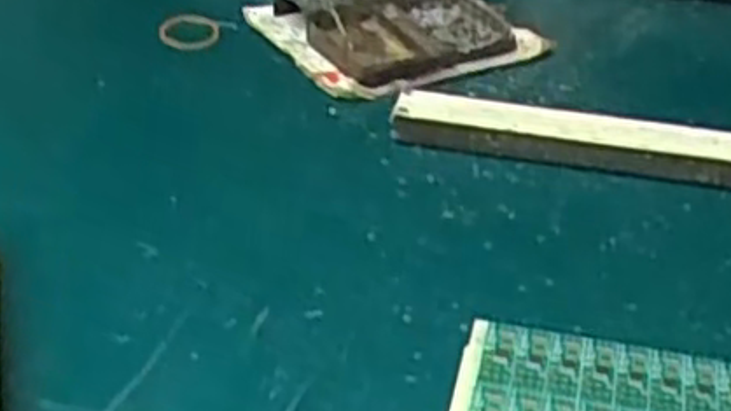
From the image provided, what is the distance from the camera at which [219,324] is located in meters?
0.443

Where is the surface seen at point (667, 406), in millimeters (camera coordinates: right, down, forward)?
(104, 70, 374)

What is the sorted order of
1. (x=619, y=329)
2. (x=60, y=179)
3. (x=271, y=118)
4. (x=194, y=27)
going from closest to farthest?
(x=619, y=329) → (x=60, y=179) → (x=271, y=118) → (x=194, y=27)

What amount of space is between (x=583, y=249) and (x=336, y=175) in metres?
0.125

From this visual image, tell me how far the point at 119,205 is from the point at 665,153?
26.5cm

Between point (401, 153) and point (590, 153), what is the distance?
95 millimetres

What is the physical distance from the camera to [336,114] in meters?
0.587

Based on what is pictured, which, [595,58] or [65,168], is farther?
[595,58]

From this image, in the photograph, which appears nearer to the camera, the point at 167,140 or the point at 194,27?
the point at 167,140

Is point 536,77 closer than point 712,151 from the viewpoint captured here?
No

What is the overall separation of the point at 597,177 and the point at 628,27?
0.599 ft

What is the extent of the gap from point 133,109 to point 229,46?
3.56 inches

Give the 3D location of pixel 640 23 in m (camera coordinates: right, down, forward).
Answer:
(0.177, -0.117, 0.690)

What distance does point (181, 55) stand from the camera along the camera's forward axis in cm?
62.8

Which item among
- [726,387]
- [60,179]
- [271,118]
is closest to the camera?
[726,387]

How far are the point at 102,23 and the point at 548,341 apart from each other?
1.189ft

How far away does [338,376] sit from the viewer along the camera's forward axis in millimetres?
422

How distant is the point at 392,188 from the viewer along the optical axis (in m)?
0.531

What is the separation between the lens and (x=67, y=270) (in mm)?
467

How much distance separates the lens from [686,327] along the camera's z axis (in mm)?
454

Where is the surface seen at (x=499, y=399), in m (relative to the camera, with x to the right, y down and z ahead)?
(0.046, 0.067, 0.377)

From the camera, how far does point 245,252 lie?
482 millimetres

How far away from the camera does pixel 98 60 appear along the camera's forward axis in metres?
0.605
